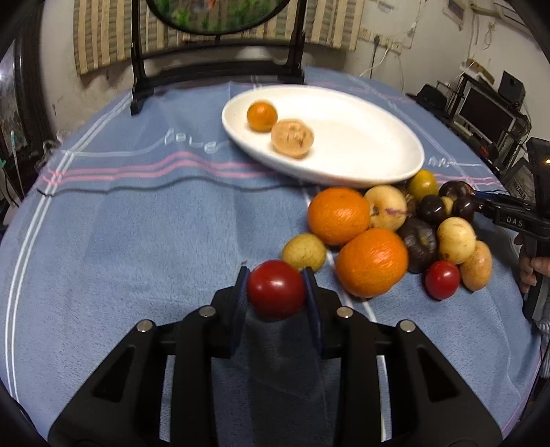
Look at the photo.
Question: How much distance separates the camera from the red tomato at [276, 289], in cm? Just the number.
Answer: 10.0

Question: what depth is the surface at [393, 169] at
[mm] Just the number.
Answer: 212

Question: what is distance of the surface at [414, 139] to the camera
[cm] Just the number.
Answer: 22.5

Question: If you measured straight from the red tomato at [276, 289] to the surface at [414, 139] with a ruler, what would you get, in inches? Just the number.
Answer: 10.5

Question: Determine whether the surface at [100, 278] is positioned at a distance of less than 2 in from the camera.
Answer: no

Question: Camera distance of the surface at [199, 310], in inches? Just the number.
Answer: 3.1

